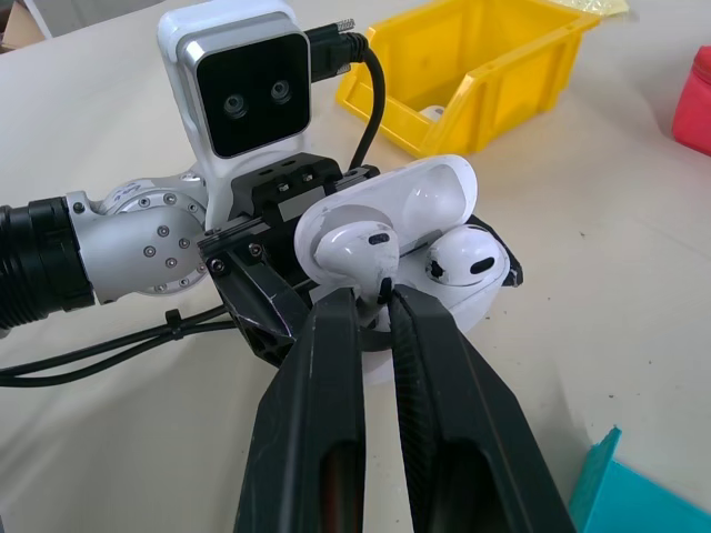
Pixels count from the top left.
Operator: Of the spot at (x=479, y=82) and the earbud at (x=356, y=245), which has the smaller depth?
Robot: Should be the earbud at (x=356, y=245).
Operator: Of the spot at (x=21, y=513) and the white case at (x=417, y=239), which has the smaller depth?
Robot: Should be the white case at (x=417, y=239).
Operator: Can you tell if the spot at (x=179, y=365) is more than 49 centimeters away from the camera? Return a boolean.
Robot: False
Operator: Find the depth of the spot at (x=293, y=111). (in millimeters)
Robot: Estimated at 173 millimeters.
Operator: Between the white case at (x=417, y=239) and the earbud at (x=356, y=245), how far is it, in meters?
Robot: Estimated: 0.025 meters.
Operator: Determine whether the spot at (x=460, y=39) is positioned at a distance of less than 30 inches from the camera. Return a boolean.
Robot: True
